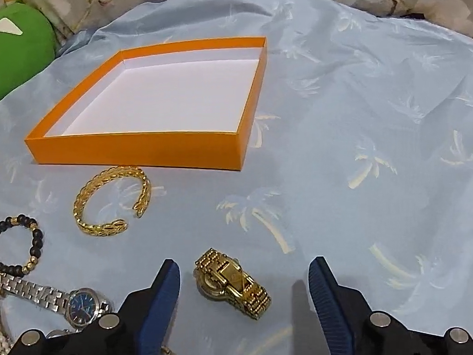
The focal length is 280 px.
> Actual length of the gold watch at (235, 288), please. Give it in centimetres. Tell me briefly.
close to 4.1 centimetres
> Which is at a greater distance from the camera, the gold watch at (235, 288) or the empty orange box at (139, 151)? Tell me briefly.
That would be the empty orange box.
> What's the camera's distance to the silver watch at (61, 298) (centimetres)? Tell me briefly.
The silver watch at (61, 298) sits about 13.0 centimetres away.
